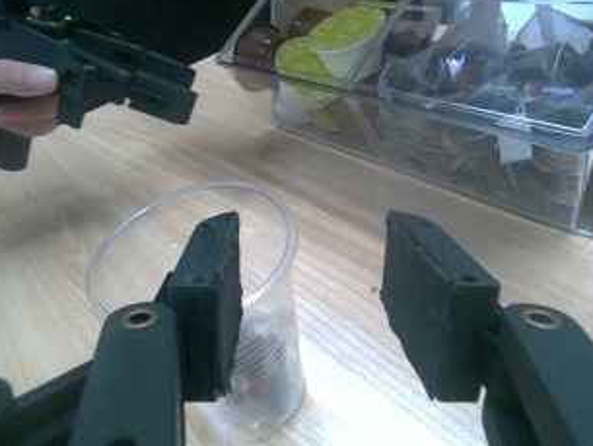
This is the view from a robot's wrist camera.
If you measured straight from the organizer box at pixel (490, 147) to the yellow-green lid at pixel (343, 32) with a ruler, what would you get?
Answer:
That's roughly 127 mm.
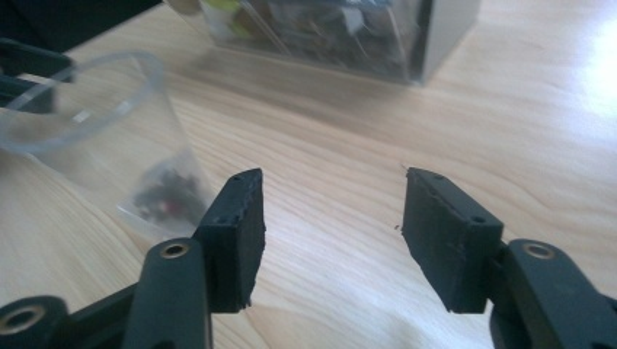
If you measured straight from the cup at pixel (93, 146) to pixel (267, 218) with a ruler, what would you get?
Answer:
That's roughly 96 mm.
